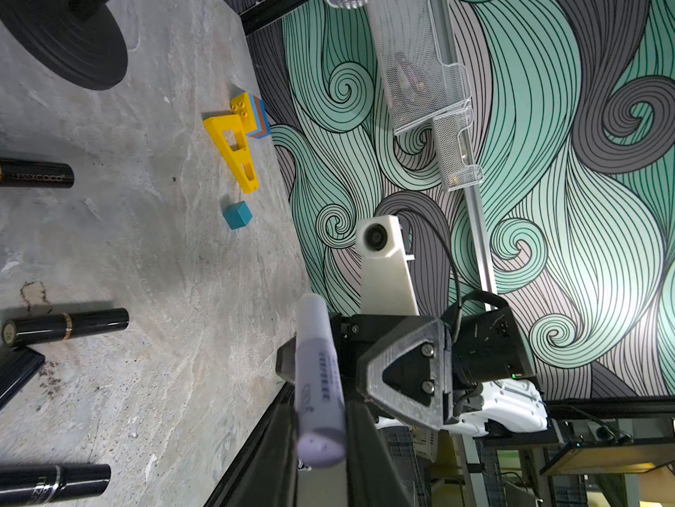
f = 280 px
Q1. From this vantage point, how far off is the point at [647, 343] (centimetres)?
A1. 62.9

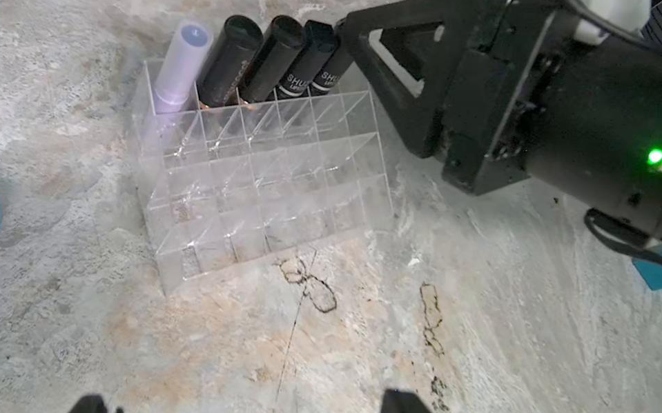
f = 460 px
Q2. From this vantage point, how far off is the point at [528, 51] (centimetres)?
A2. 16.9

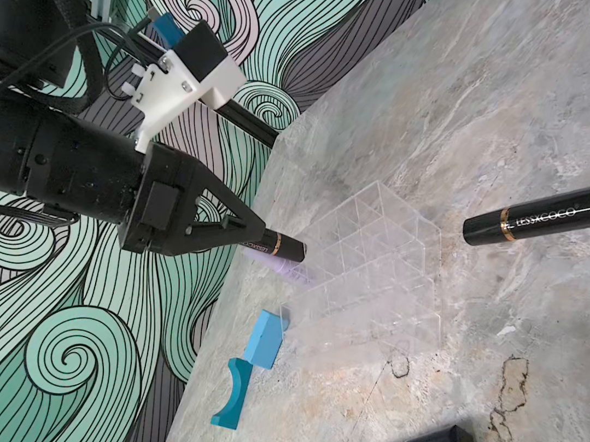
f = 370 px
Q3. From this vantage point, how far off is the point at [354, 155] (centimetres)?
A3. 40.4

